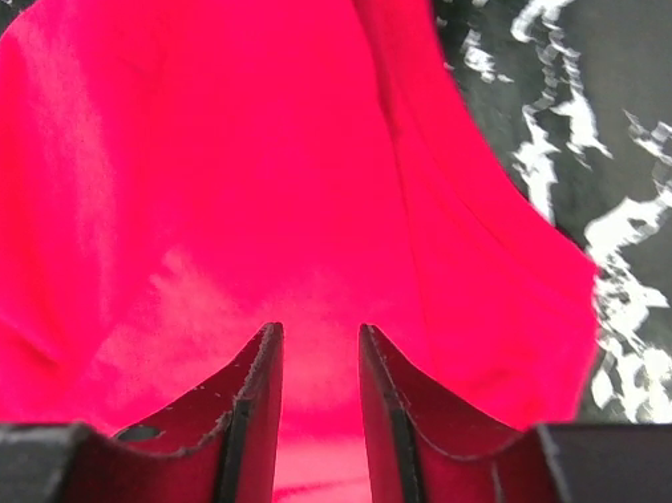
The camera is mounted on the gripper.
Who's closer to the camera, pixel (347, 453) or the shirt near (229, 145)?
Should be the shirt near (229, 145).

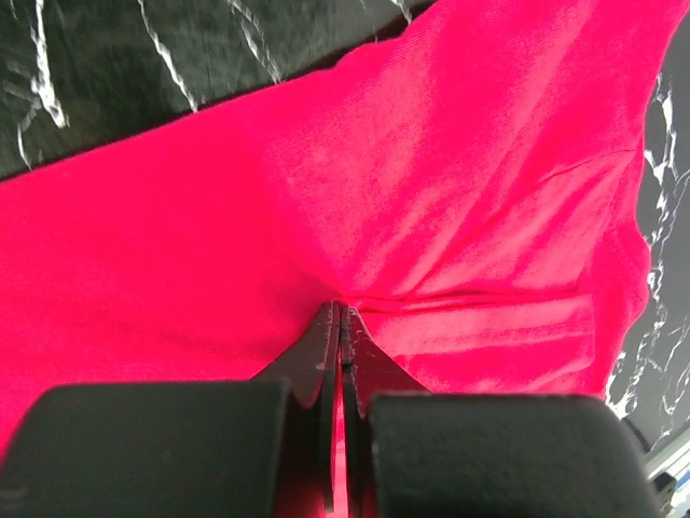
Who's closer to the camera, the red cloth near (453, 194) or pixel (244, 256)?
Should be pixel (244, 256).

